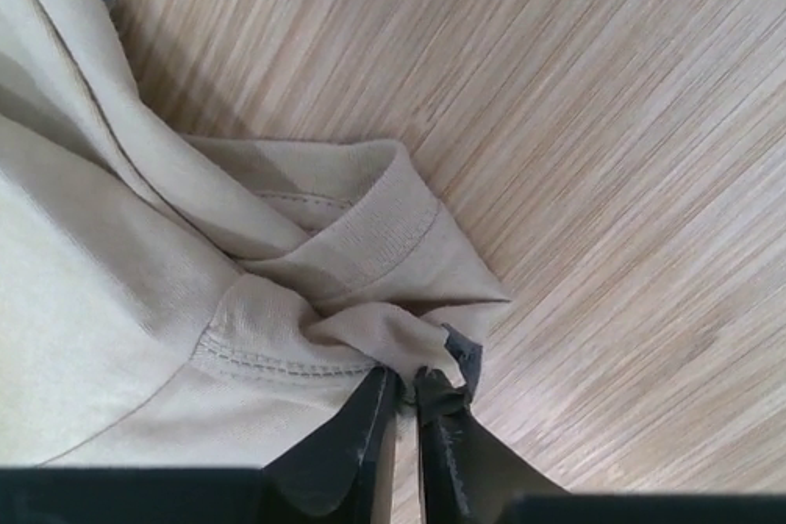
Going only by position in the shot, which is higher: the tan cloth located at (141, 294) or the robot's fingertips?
the tan cloth located at (141, 294)
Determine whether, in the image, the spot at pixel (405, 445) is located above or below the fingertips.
below
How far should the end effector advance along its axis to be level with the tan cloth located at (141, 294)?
roughly 21 millimeters
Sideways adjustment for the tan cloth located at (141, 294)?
left: 68 millimeters
